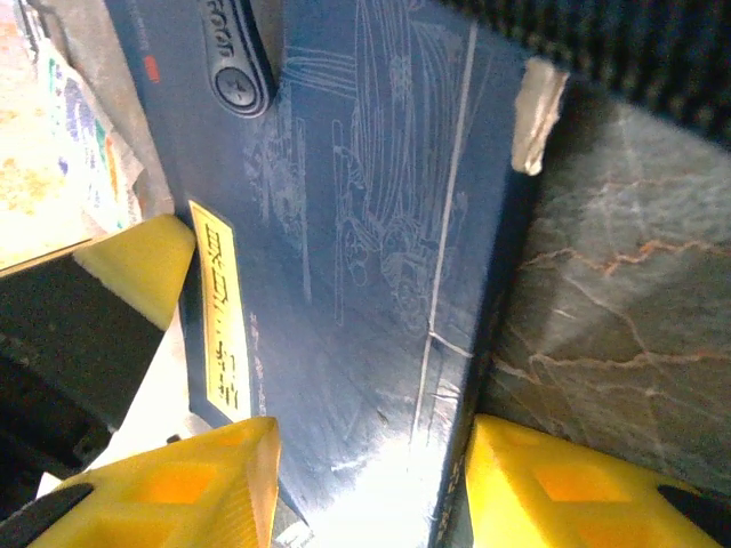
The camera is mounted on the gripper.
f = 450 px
(1) Depth of the spot at pixel (455, 411) from the viewer? Use metres. No need to be exact. Digits only.
Solution: 0.08
(2) Depth of the spot at pixel (194, 233) from the viewer? Use metres. No need to be exact. Digits only.
Solution: 0.16
(3) Depth of the spot at pixel (186, 452) from the viewer? Use metres. No need to be exact. Digits only.
Solution: 0.07
(4) Depth of the spot at pixel (457, 216) from the viewer? Use metres. No need to be exact. Digits only.
Solution: 0.07
